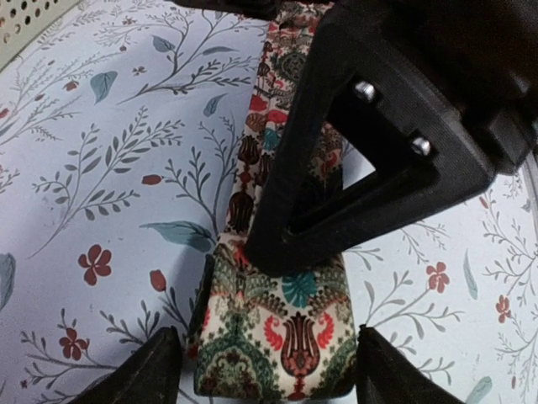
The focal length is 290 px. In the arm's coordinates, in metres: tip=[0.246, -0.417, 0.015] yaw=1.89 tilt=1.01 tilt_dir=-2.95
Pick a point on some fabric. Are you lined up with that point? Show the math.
Fabric: pixel (273, 338)
Where the gripper would land if lowered straight down: (267, 343)
Gap right in the picture: about -0.001 m
Gap up in the picture: about 0.000 m
Picture right, in the arm's axes = (cos(yaw), sin(yaw)) = (cos(1.89), sin(1.89)) = (-0.314, 0.949)
Picture up, in the arm's axes = (-sin(yaw), cos(yaw)) = (-0.949, -0.314)
Move = gap right * picture right + gap up * picture up = -0.001 * (-0.314, 0.949) + 0.000 * (-0.949, -0.314) = (0.000, -0.001) m
New position = tip + move = (0.246, -0.417) + (0.000, -0.001) = (0.246, -0.418) m
Length of the move = sqrt(0.000^2 + (-0.001)^2) = 0.001 m
Lined up (within 0.02 m)? 0.001 < 0.02, so yes
